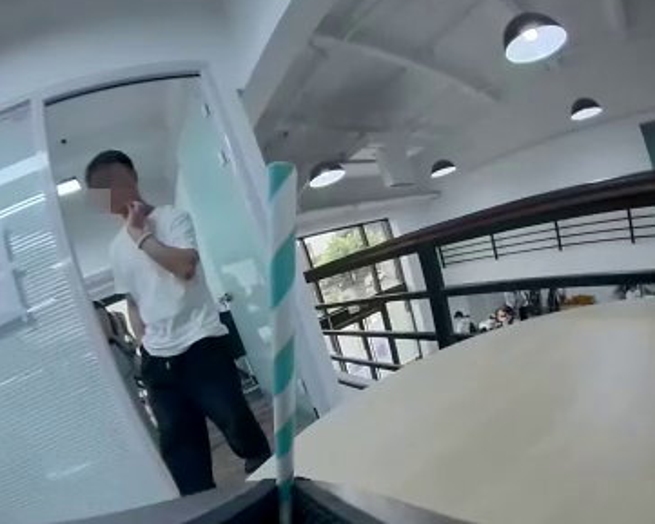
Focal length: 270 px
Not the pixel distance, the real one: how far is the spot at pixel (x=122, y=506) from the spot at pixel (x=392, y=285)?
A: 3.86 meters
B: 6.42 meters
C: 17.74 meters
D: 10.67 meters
B
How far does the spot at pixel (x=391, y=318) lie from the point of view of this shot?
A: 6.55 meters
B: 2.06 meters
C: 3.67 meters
A
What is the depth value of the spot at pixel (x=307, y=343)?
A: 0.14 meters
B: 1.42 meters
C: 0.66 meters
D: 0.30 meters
B
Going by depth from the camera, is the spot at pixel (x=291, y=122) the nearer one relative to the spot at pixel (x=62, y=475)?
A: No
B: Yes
A
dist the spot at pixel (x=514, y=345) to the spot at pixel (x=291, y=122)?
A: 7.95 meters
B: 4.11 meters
B
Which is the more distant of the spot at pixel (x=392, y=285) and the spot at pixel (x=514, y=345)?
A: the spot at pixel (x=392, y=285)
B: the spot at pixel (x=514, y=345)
A
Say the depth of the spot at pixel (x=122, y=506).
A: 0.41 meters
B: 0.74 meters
B
